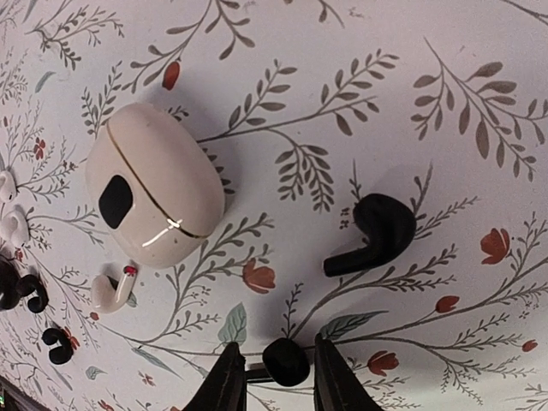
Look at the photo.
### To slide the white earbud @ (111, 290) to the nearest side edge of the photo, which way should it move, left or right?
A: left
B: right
A

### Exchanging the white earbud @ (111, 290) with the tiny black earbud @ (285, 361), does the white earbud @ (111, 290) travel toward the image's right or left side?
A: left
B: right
B

